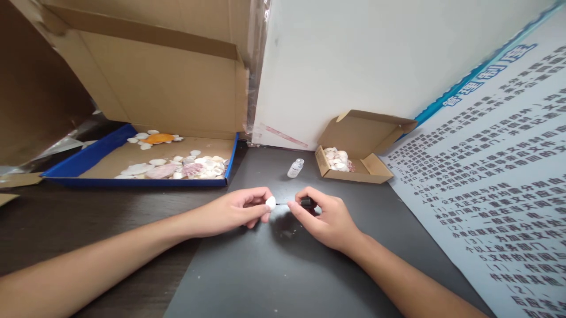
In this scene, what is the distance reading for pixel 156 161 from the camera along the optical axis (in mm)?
298

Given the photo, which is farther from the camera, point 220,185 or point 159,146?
point 159,146

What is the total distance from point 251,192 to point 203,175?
112 mm

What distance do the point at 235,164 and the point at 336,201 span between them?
240mm

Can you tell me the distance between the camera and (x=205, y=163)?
284 mm

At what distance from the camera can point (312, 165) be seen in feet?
1.277

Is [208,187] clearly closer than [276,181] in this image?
Yes

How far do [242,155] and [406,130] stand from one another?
0.415m

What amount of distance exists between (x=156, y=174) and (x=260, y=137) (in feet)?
0.788

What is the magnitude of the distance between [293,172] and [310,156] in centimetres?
13.5

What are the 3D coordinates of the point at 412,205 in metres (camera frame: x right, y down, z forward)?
(0.306, 0.146, 0.319)

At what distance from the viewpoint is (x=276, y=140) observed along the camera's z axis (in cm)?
39.9

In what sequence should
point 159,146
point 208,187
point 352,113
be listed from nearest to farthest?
1. point 208,187
2. point 352,113
3. point 159,146

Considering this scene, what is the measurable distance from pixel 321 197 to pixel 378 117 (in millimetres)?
274

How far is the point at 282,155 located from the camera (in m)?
0.395

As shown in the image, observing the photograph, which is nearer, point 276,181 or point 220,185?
point 220,185

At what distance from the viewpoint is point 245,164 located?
0.339m

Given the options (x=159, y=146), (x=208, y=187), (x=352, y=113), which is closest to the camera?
(x=208, y=187)

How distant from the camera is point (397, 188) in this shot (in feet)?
1.173

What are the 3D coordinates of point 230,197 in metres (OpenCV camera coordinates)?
(-0.066, 0.072, 0.189)

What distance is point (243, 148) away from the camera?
1.306 ft

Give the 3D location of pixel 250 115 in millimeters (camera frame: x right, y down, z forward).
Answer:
(-67, -135, 334)

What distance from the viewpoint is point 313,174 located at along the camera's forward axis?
0.357 metres
